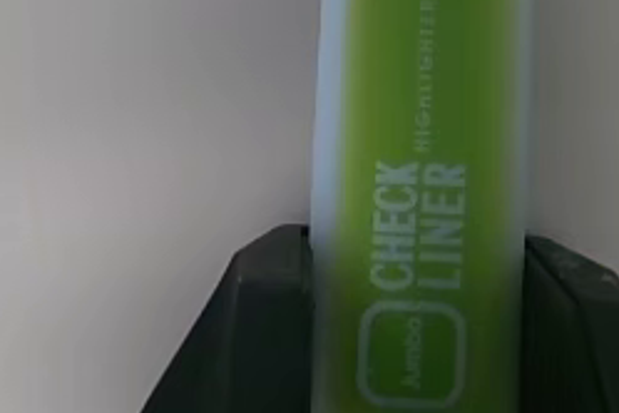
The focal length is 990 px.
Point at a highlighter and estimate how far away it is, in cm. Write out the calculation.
Location: (421, 133)
Edges: (313, 239), (521, 245)
Size in pixels = sqrt((521 - 313)^2 + (245 - 239)^2) = 208 px
Real size ≈ 2.2 cm
Distance = focal length * real size / size in pixels = 990 * 2.2 / 208 = 10.5 cm
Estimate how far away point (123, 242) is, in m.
0.128
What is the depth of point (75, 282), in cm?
12.9
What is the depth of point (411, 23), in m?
0.107
